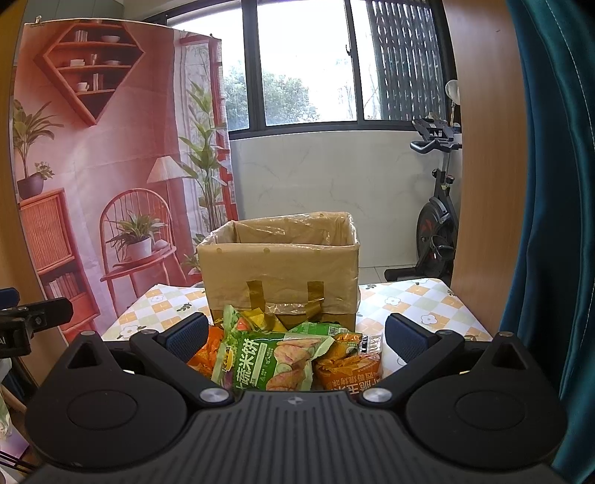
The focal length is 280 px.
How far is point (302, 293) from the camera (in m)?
0.494
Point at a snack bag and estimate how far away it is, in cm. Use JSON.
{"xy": [253, 360], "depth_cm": 35.8}
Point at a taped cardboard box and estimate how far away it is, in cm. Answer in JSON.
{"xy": [292, 266], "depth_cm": 47.8}
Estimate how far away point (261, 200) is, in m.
1.899
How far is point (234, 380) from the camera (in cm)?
36.1
